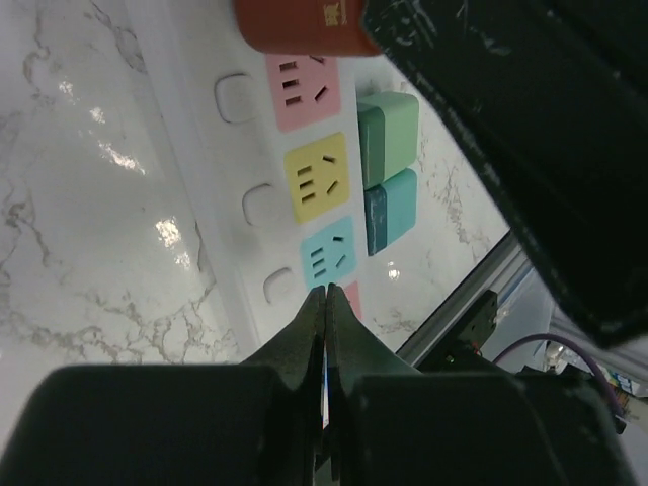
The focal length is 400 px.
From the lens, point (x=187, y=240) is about 18 cm away.
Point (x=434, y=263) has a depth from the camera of 34 cm.
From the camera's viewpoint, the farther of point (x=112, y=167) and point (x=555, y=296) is point (x=112, y=167).
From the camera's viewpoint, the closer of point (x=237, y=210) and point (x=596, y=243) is point (x=596, y=243).
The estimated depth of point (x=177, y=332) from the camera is 19 cm.
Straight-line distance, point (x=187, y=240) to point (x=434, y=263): 22 cm.
